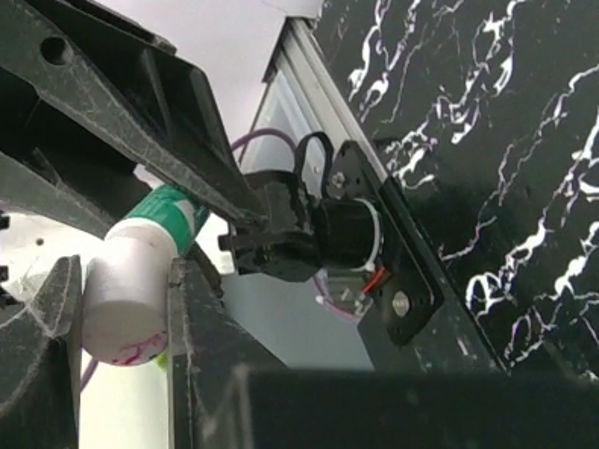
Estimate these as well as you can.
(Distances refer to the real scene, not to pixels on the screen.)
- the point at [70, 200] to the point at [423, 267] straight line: 396 mm
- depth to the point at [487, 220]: 497 mm
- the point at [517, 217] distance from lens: 471 mm
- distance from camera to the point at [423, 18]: 564 mm
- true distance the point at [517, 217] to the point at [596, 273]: 67 mm
